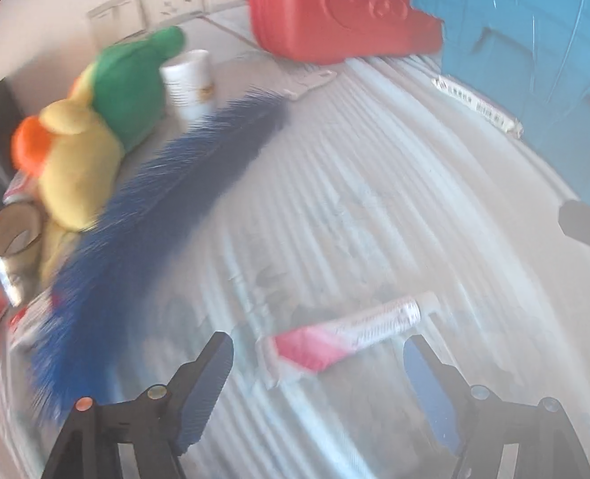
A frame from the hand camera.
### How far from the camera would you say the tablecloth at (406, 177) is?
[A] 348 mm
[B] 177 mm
B

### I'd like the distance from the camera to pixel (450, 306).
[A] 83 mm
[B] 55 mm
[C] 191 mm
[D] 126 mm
D

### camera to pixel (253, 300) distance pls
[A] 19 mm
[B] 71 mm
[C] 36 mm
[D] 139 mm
D

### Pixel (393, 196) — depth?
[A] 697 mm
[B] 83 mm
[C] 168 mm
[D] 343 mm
C

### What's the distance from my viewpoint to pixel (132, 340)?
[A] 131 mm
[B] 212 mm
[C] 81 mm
A

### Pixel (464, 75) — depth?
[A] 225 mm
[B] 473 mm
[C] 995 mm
A

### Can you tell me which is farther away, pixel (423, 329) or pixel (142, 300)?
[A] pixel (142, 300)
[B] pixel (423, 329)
A

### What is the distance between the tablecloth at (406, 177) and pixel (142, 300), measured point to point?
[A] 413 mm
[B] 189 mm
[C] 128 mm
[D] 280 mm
B

